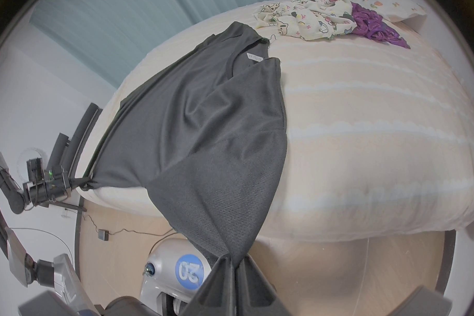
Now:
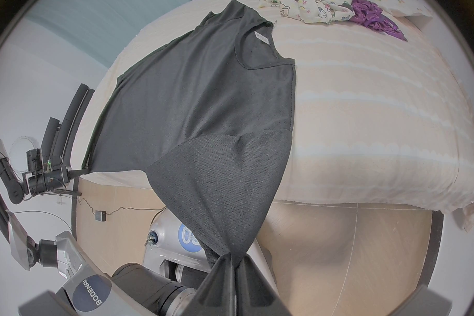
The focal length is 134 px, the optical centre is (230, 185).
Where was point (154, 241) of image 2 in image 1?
[151, 273]
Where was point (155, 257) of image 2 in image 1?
[151, 289]
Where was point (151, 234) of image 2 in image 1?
[148, 265]
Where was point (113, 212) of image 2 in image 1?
[115, 233]
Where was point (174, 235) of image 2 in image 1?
[171, 269]
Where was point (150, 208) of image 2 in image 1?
[151, 233]
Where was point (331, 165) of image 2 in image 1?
[341, 216]
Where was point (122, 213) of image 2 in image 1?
[124, 235]
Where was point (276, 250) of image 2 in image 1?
[281, 283]
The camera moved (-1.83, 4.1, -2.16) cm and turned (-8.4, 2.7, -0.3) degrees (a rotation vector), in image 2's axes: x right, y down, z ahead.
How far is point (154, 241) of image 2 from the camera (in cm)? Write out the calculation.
Match in image 1: (151, 273)
Lens distortion: too large to triangulate
Depth by eye: about 38.7 cm
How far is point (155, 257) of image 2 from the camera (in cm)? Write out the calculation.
Match in image 1: (151, 289)
Lens distortion: too large to triangulate
Depth by eye: about 39.9 cm
